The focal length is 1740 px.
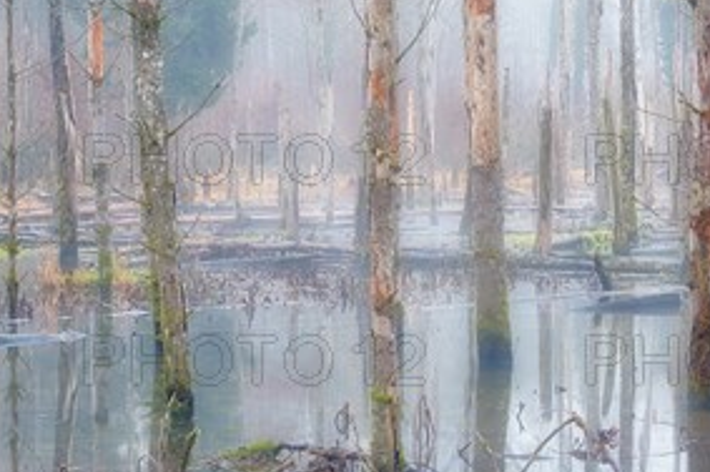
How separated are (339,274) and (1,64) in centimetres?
2386

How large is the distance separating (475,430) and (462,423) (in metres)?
0.57

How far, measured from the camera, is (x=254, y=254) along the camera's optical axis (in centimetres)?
2878

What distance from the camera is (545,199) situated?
26.1 metres

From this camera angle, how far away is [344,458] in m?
10.4

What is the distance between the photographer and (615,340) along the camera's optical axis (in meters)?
18.3

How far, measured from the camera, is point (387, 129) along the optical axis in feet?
33.0

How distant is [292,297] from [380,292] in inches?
528

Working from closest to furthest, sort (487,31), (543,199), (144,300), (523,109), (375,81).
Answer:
(375,81)
(487,31)
(144,300)
(543,199)
(523,109)

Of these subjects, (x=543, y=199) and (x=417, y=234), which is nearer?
(x=543, y=199)

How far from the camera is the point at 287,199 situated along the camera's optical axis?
107 ft

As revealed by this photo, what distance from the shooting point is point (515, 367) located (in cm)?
1609

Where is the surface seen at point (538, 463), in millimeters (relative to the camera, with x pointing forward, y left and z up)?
(11135, -1167, -1447)

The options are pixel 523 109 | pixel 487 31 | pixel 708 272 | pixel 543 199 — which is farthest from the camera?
pixel 523 109

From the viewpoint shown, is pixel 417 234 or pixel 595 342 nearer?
pixel 595 342

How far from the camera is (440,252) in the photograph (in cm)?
3029

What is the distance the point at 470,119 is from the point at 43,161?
85.6 ft

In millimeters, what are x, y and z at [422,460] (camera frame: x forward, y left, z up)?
(10904, -423, -1403)

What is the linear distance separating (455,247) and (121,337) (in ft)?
49.9

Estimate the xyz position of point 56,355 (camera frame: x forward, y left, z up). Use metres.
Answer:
(16.96, 2.91, -1.16)

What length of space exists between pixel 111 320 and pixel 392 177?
1015 cm

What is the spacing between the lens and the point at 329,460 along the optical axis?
10489 mm

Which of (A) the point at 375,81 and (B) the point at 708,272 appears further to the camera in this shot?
(B) the point at 708,272
